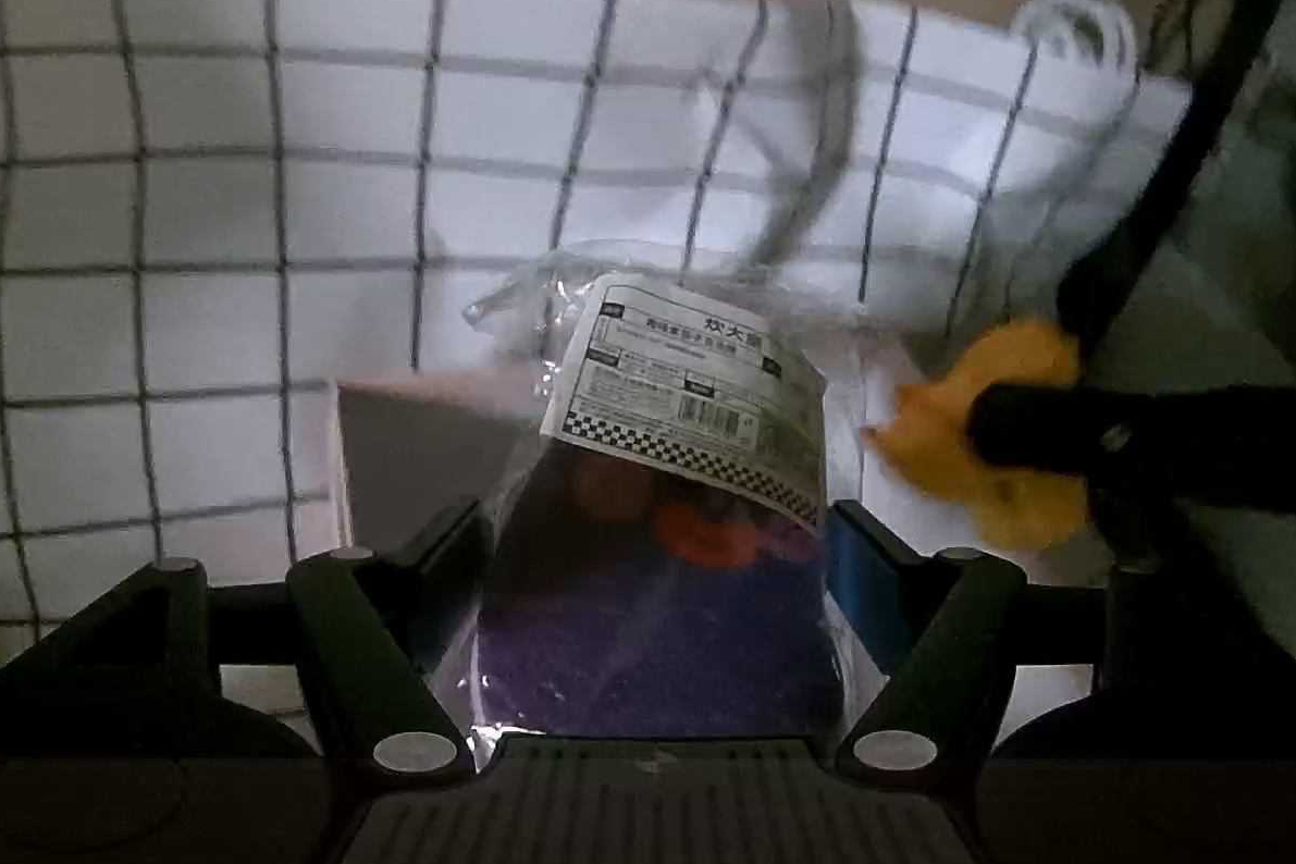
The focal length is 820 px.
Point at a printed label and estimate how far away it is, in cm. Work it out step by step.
Location: (683, 383)
Opposite edges: (568, 346), (822, 434)
Size in the image = sqrt((822 - 568)^2 + (434 - 346)^2) = 269 px
Physical size: about 5.0 cm
Distance from the camera = focal length * physical size / size in the image = 820 * 5.0 / 269 = 15.2 cm
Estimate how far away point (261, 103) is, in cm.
22.4
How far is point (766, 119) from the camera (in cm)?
27.2
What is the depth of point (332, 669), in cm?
7.2
